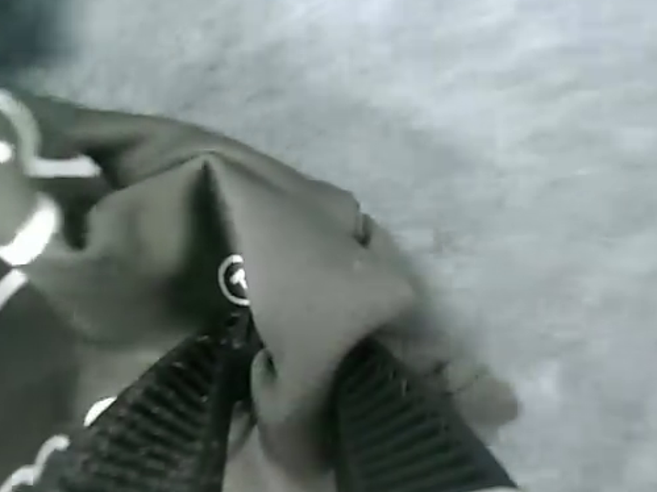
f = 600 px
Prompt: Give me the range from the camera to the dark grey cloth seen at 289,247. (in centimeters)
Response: 11.6cm from the camera.

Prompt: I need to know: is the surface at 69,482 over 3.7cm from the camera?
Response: Yes.

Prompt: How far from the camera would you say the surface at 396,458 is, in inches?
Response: It's 3.7in away.

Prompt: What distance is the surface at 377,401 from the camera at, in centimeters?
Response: About 10.6cm from the camera.

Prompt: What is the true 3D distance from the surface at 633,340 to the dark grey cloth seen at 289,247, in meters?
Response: Approximately 0.089m.

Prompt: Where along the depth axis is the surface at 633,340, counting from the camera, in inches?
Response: That's 5.7in.

